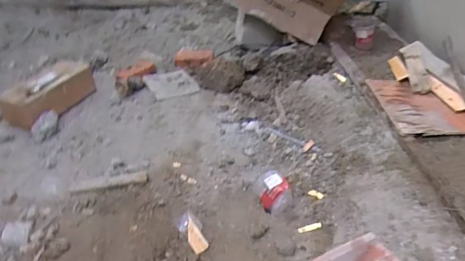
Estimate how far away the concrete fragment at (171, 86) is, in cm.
162.2
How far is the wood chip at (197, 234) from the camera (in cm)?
100.0
